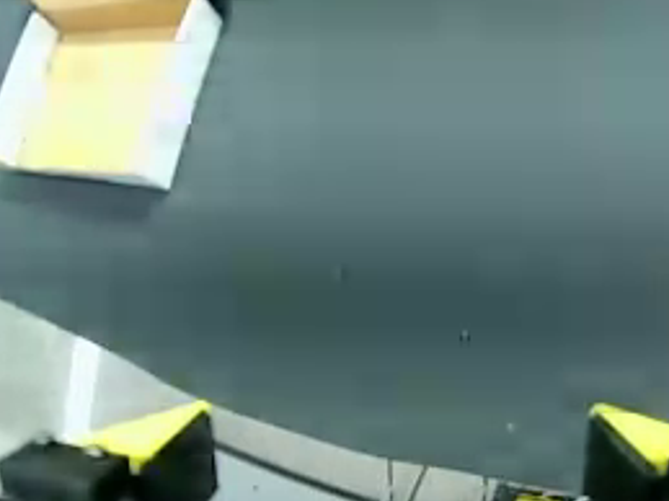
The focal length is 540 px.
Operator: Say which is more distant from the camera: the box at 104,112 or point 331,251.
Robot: box at 104,112
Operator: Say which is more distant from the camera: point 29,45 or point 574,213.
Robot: point 29,45
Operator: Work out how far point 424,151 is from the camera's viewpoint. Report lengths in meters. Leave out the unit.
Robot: 0.335
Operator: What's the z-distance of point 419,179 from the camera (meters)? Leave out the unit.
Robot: 0.333
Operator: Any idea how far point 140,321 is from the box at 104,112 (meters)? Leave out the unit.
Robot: 0.177
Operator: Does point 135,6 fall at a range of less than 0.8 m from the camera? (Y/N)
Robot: Y
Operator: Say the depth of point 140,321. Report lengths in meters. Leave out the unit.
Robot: 0.380
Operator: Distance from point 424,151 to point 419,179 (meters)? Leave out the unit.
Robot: 0.019
